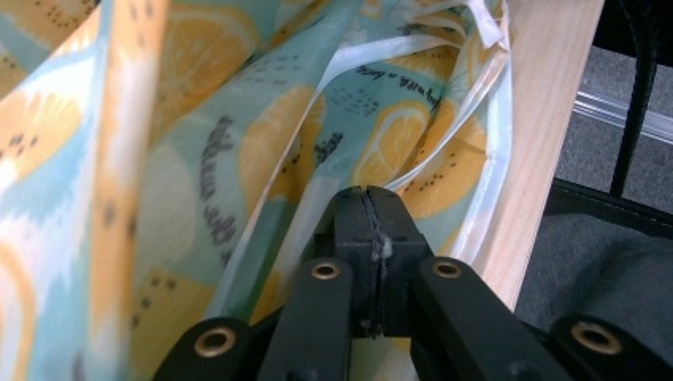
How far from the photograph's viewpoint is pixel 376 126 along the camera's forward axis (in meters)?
0.133

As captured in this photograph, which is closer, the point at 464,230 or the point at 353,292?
the point at 353,292

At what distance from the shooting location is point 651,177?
87.3 centimetres

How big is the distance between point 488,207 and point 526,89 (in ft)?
0.231

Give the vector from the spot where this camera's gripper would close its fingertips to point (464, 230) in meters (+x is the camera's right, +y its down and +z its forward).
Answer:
(0.036, 0.007, 0.010)

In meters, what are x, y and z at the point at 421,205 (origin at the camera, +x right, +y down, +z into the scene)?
(0.027, 0.005, 0.112)

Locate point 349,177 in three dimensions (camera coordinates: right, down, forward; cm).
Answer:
(0.4, -0.4, 10.8)

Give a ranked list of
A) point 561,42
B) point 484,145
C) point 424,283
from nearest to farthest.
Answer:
point 424,283
point 484,145
point 561,42

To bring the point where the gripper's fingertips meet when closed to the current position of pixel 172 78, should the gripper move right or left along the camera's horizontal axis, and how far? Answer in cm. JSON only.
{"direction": "left", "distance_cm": 5.1}

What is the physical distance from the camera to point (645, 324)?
0.521 feet

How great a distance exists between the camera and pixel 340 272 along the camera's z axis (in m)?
0.069

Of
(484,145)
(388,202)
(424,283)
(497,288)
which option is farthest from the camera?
(484,145)

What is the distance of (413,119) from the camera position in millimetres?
136

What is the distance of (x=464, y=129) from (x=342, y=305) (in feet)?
0.341

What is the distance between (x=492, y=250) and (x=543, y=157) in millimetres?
50

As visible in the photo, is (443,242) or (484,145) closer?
(443,242)

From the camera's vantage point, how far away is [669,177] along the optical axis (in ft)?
2.865

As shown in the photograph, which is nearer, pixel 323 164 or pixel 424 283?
pixel 424 283

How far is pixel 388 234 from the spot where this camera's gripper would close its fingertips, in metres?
0.034

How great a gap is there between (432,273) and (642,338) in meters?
0.155

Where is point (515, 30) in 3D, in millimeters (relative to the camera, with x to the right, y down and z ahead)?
(94, -84, 181)

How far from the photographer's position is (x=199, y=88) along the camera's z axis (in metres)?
0.098

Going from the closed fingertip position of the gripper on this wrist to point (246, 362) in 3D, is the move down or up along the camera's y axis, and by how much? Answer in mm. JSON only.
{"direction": "down", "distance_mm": 20}

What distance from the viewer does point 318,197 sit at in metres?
0.100

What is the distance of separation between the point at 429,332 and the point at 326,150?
0.237 feet

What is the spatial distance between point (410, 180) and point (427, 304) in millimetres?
59

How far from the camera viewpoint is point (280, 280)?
9.1 centimetres
